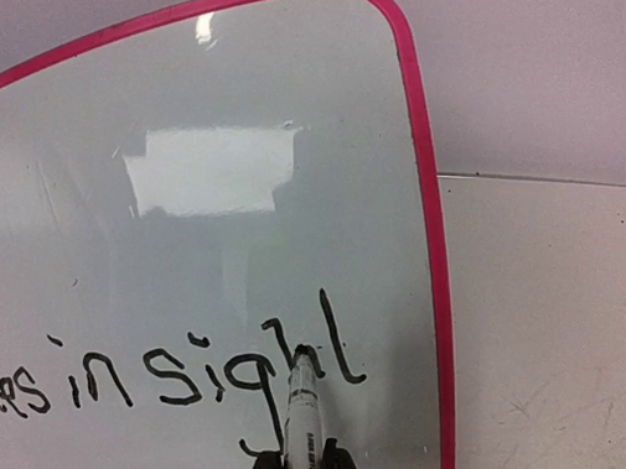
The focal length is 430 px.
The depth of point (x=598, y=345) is 284 mm.
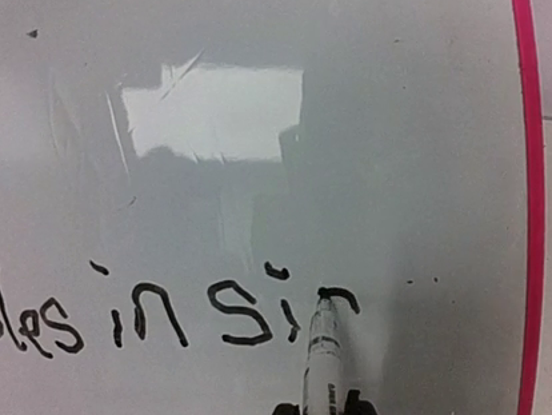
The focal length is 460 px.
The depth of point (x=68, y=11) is 132 mm.
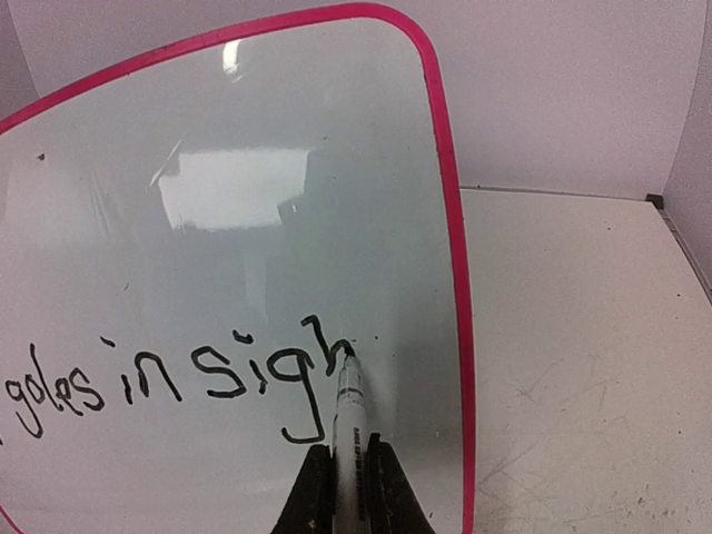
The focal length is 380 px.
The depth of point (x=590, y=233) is 403 mm.
